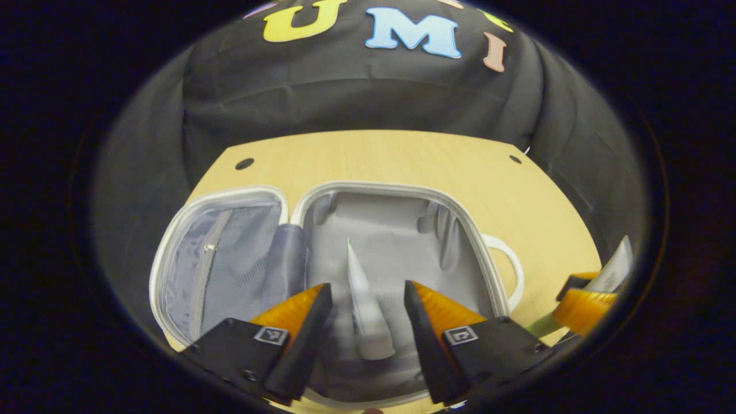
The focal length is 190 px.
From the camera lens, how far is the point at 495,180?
1.479 ft

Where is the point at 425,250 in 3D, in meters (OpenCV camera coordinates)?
(0.096, 0.072, 0.286)

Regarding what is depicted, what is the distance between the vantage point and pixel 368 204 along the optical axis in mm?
293

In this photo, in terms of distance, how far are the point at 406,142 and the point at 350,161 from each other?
22.8 centimetres

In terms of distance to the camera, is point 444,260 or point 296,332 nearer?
point 296,332

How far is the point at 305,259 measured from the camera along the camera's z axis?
0.724 feet

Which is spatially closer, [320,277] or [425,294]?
[425,294]

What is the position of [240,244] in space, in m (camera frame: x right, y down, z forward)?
(-0.205, 0.059, 0.241)

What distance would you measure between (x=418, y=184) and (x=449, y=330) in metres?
0.383

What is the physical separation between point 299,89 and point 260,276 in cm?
78.9

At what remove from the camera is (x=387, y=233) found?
304 millimetres

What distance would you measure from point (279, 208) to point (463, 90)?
938 mm

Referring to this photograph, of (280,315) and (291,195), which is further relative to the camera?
(291,195)

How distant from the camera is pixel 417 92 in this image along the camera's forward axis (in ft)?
2.063

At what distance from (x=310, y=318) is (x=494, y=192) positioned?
0.513 m

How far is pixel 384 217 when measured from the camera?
30.3 cm

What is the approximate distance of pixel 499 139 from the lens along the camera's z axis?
0.798m

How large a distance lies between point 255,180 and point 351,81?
0.596 m

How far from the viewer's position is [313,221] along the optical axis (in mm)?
283

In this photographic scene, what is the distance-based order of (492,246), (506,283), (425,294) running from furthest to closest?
(492,246) > (506,283) > (425,294)

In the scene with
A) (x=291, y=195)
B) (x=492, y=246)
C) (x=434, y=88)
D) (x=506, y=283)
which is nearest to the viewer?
(x=506, y=283)

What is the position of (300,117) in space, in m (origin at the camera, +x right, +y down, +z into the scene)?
(-0.296, -0.478, 0.673)

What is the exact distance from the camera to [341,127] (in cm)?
74.2
